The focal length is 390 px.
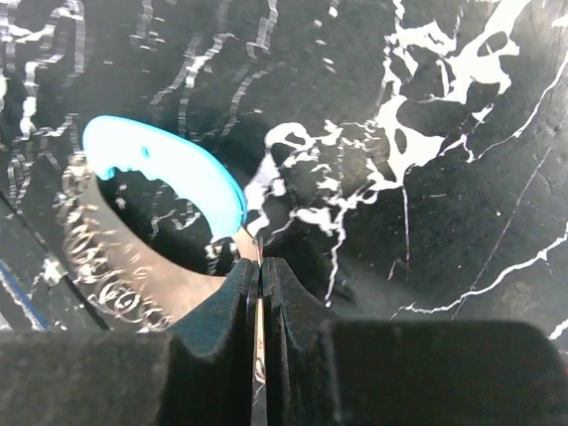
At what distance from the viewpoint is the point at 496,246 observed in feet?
0.485

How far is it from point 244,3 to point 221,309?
13.5 cm

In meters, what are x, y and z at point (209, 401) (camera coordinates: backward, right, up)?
(-0.052, -0.010, -0.026)

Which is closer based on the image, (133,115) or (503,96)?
(503,96)

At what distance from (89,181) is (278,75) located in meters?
0.150

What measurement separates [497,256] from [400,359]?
136 mm

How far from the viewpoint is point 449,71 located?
0.456 feet

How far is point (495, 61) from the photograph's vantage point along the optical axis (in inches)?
5.20

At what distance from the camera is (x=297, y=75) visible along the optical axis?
16.5cm

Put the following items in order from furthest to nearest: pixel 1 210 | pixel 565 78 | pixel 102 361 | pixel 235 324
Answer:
pixel 1 210
pixel 565 78
pixel 235 324
pixel 102 361

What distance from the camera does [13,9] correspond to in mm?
236

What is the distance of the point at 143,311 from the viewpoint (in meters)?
0.257

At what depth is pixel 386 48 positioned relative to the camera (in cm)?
14.6

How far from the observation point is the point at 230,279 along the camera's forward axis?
0.385 feet

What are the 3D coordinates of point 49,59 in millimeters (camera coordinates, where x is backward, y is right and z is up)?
(-233, -144, 94)

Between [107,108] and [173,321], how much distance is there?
134 millimetres

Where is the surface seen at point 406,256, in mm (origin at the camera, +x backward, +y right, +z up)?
(-165, 51, -18)

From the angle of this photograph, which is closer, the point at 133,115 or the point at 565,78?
the point at 565,78

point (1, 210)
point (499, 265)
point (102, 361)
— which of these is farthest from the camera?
point (1, 210)

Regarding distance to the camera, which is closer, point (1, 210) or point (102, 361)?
point (102, 361)

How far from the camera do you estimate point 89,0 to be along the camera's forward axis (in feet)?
0.674

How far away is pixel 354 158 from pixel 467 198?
0.046 metres

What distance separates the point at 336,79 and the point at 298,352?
0.407 feet
